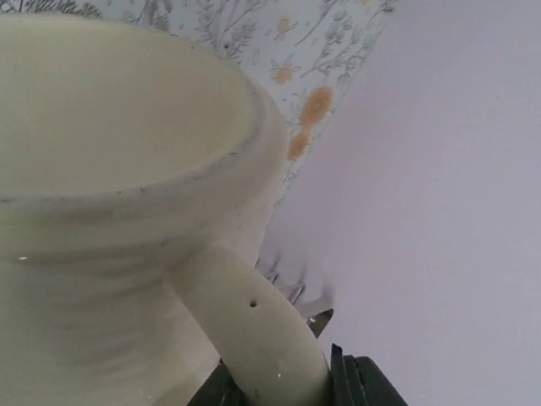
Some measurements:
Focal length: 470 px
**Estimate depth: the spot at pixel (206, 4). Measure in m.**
0.276 m.

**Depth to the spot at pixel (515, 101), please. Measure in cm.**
35.2 cm.

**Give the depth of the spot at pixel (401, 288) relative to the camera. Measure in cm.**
40.2 cm.

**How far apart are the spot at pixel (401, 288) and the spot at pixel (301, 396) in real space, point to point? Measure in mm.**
346 mm.

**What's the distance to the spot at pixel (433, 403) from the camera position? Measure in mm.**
383 mm.

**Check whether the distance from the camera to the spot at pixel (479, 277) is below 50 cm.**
Yes.

